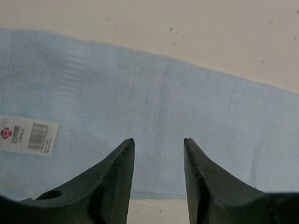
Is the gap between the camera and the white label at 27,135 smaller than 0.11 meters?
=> No.
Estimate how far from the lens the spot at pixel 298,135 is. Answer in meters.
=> 0.383 meters.
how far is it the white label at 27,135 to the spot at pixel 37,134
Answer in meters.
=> 0.009 meters.
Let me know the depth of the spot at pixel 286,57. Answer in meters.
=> 0.372 meters.
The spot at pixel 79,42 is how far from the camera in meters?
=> 0.259 meters.
